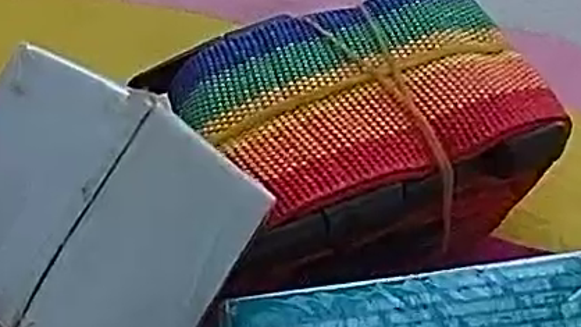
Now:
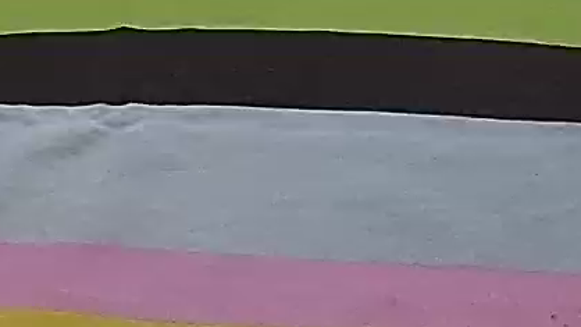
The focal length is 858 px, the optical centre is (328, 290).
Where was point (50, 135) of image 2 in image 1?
out of view
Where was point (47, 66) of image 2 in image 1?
out of view
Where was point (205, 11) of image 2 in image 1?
out of view
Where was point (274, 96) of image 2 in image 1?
out of view
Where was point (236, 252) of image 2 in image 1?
out of view
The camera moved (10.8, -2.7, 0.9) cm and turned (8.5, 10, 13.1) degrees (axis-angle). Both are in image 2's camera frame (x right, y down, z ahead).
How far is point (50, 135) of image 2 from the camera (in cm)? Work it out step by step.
In image 1: out of view, so can't triangulate
Estimated depth: about 24.7 cm
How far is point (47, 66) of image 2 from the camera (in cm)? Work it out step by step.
In image 1: out of view, so can't triangulate
Estimated depth: about 27.2 cm
